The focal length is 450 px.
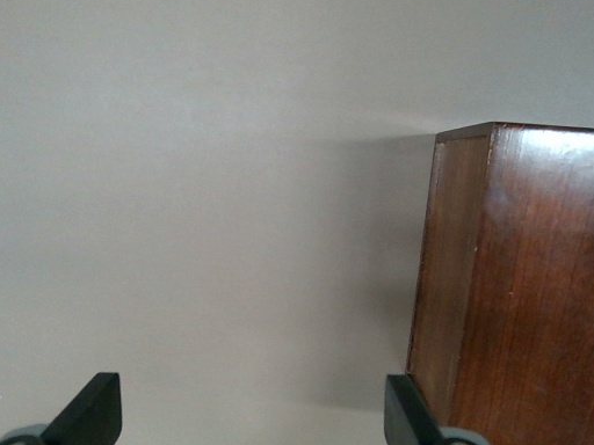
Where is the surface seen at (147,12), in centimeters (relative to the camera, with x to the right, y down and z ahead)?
(-20.5, -29.0, 61.1)

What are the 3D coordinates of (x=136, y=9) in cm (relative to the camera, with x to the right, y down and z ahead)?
(-22.2, -29.3, 61.2)

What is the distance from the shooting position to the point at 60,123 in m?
0.640

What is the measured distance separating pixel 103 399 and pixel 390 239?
0.534 meters

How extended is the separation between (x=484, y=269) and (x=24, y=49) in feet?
2.188

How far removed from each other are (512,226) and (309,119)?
30.9 centimetres

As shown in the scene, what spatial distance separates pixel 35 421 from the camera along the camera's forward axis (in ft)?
2.325

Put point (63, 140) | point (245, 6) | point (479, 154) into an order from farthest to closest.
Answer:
point (63, 140), point (245, 6), point (479, 154)

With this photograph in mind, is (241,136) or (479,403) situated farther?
(241,136)

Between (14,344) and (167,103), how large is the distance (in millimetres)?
456

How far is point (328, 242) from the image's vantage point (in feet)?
2.096

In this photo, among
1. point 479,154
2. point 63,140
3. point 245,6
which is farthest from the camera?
point 63,140

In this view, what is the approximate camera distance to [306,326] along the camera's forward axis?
2.157 feet

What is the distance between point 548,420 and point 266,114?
479 mm

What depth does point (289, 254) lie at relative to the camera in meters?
0.645

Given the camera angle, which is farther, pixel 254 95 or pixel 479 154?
pixel 254 95

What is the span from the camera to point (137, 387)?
68.9 centimetres

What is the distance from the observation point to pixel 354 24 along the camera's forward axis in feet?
1.958

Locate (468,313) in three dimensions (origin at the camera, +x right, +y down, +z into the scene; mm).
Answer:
(159, 85, 423)

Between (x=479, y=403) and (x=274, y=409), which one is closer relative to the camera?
(x=479, y=403)

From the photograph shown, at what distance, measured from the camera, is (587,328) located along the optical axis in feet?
1.368

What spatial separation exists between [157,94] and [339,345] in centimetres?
44.5

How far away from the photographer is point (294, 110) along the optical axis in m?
0.617
